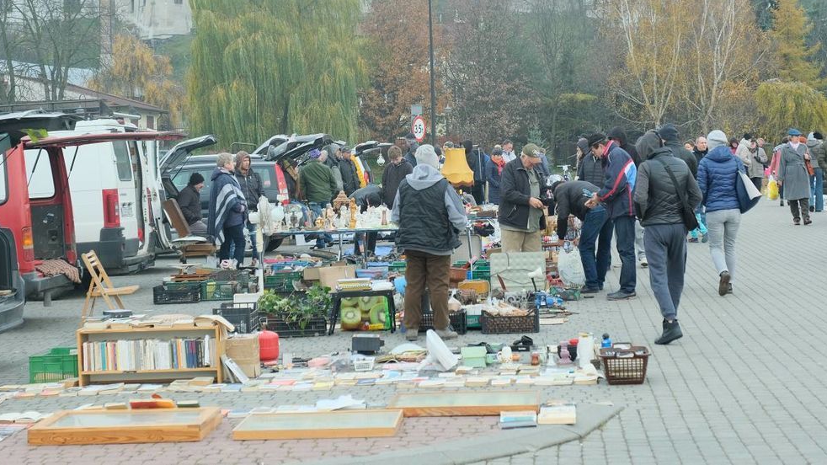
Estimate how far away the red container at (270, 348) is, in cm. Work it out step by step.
Edges: (267, 329), (269, 363)
Real size ≈ 29.1 cm
Apparent size = √((269 - 267)² + (363 - 329)²) = 34 px
Focal length ≈ 1290 px
Depth = focal length · real size / apparent size = 1290 · 29.1 / 34 = 1104.1 cm
